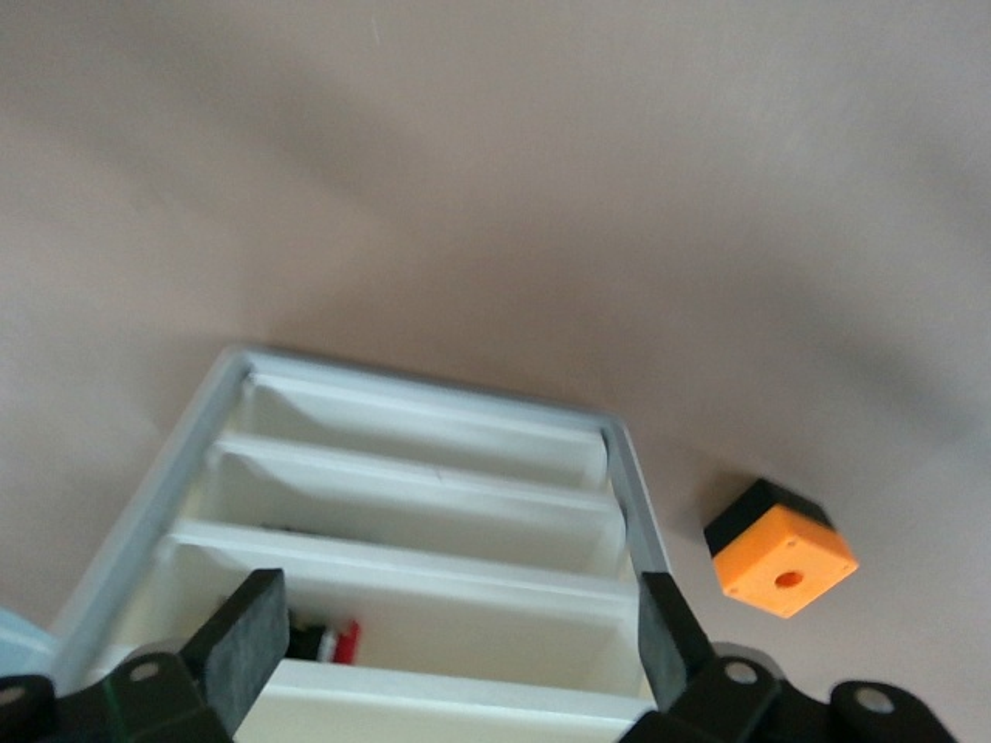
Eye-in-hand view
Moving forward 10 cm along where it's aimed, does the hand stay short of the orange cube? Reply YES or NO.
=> YES.
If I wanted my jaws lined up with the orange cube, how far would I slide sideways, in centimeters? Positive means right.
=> 21.7
